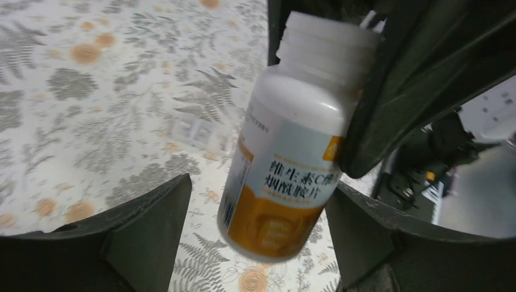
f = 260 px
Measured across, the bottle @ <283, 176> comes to 3.8 centimetres.
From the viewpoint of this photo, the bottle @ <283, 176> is 9.8 centimetres away.
